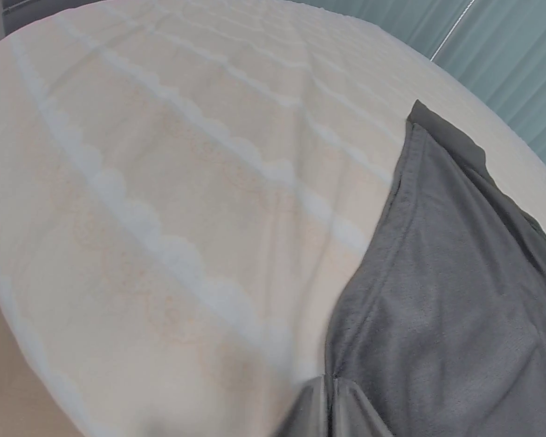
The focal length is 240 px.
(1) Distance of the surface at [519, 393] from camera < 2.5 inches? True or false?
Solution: False.
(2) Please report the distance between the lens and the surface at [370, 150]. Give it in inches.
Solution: 7.8 inches.
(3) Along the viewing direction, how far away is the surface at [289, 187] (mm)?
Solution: 145 millimeters.
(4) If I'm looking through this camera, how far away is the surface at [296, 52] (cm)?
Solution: 30.2 centimeters.
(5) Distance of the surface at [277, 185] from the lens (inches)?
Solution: 5.7 inches.
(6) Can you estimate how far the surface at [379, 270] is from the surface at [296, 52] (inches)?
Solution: 12.3 inches.
